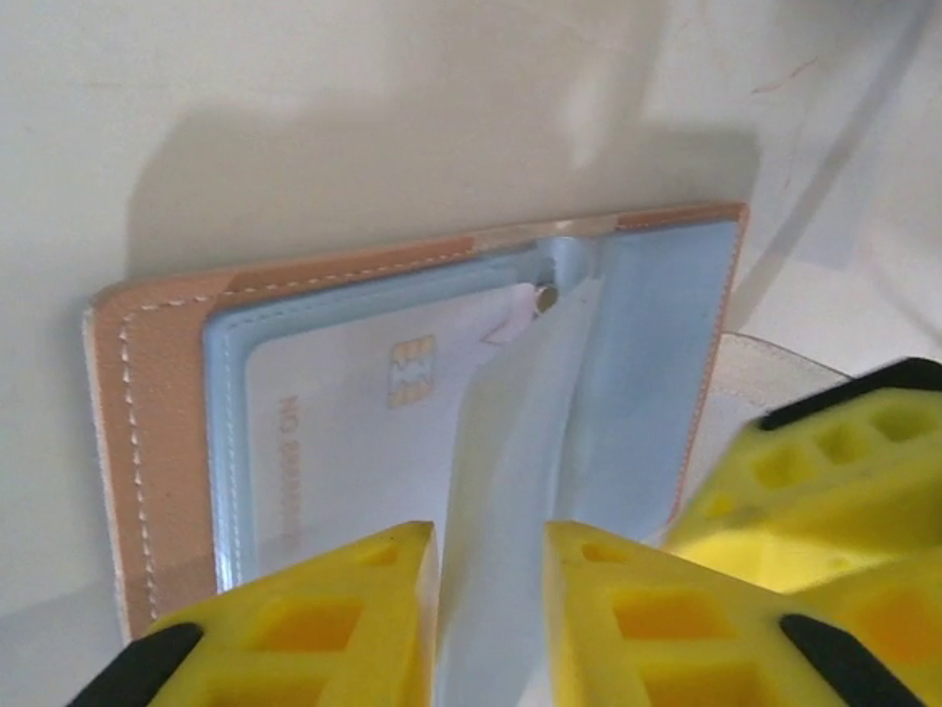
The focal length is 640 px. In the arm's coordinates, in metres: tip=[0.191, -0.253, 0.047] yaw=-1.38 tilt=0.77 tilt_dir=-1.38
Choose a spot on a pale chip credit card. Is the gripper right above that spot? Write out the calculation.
Pale chip credit card: at (346, 412)
Going straight down, the gripper lands at: (390, 476)
Offset right in the image ≈ -0.006 m
Offset up in the image ≈ 0.016 m
Image right, in the arm's axes = (cos(yaw), sin(yaw)) = (cos(-1.38), sin(-1.38)) = (0.190, -0.982)
Image up, in the arm's axes = (-sin(yaw), cos(yaw)) = (0.982, 0.190)
Move = offset right * image right + offset up * image up = -0.006 * (0.190, -0.982) + 0.016 * (0.982, 0.190) = (0.015, 0.009) m
New position = tip + move = (0.191, -0.253) + (0.015, 0.009) = (0.206, -0.244) m
Length of the move = sqrt(0.015^2 + 0.009^2) = 0.017 m
Lined up (within 0.02 m)? 0.017 < 0.02, so yes
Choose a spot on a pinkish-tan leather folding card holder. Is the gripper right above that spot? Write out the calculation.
Pinkish-tan leather folding card holder: at (152, 446)
Going straight down, the gripper lands at: (390, 476)
Offset right in the image ≈ -0.032 m
Offset up in the image ≈ 0.020 m
Image right, in the arm's axes = (cos(yaw), sin(yaw)) = (cos(-1.38), sin(-1.38)) = (0.190, -0.982)
Image up, in the arm's axes = (-sin(yaw), cos(yaw)) = (0.982, 0.190)
Move = offset right * image right + offset up * image up = -0.032 * (0.190, -0.982) + 0.020 * (0.982, 0.190) = (0.014, 0.035) m
New position = tip + move = (0.191, -0.253) + (0.014, 0.035) = (0.205, -0.218) m
Length of the move = sqrt(0.014^2 + 0.035^2) = 0.038 m
Lined up (within 0.02 m)? 0.038 >= 0.02, so no
